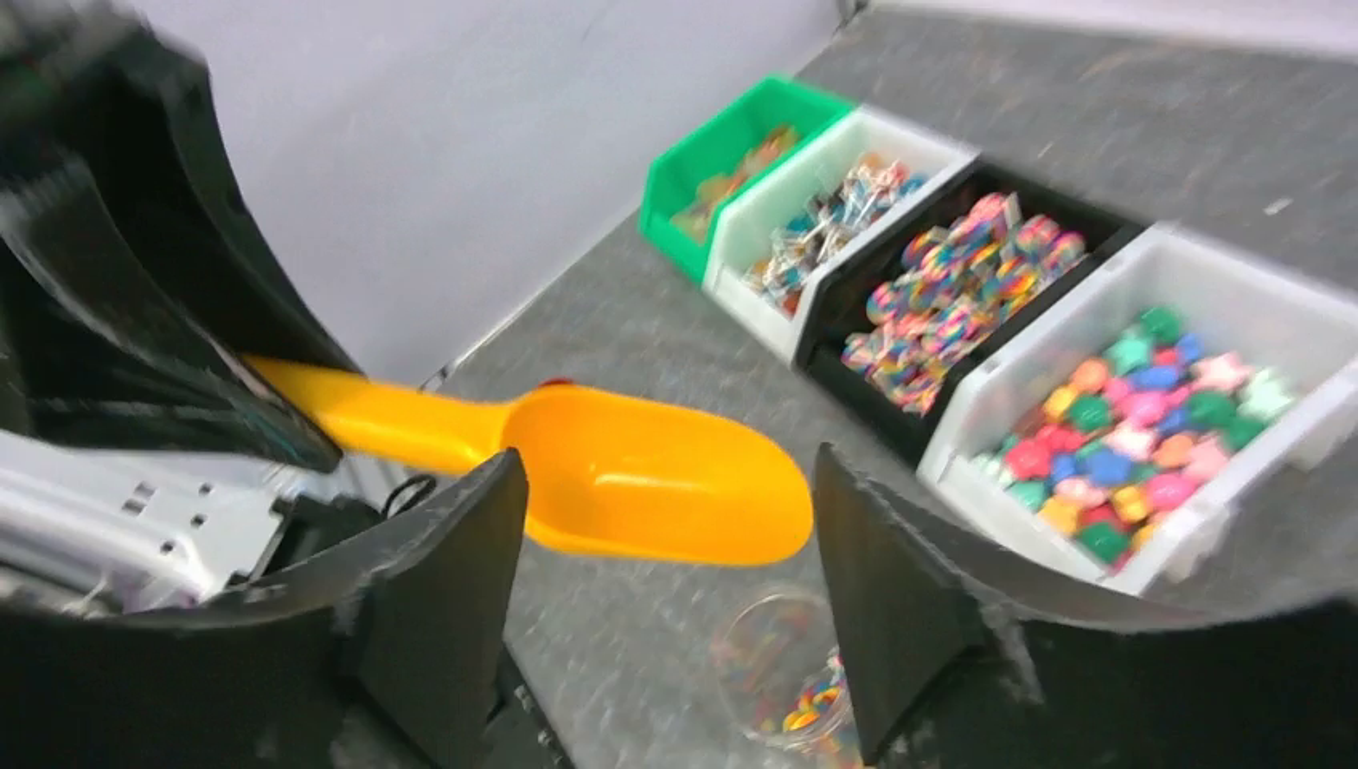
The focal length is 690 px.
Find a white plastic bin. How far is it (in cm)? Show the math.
Position in the image: (1261, 313)
Edge pixels: (1062, 300), (1236, 503)
Apparent span = √((1236 - 1062)² + (503 - 300)²) = 267 px
Physical span ≈ 12.7 cm
Depth = focal length × physical span / apparent span = 690 × 12.7 / 267 = 32.8 cm
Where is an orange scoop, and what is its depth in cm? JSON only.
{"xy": [662, 484], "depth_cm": 24.3}
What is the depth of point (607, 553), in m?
0.230
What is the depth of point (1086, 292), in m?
0.364
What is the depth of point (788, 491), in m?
0.261
